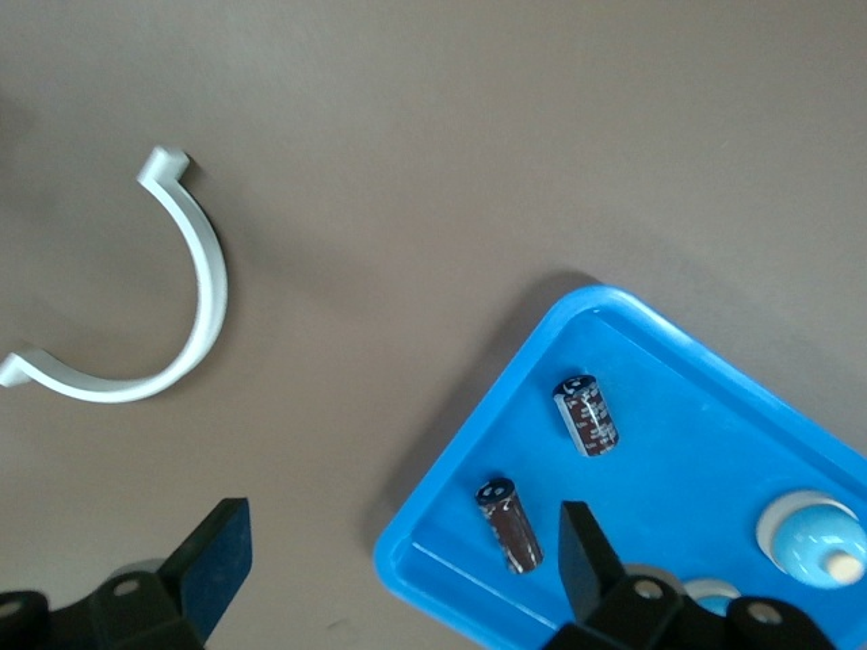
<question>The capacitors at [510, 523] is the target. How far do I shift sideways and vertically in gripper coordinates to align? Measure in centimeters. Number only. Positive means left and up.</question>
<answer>[-5.9, -8.6]</answer>
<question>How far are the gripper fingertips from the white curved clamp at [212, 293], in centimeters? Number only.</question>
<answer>22.8</answer>
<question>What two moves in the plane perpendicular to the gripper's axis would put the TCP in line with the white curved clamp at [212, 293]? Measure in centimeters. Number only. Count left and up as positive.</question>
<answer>[13.2, 7.1]</answer>
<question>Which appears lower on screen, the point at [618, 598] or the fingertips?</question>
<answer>the point at [618, 598]</answer>
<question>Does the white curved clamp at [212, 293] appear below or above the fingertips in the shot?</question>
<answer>above</answer>
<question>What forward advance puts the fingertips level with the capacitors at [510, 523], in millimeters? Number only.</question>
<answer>187</answer>
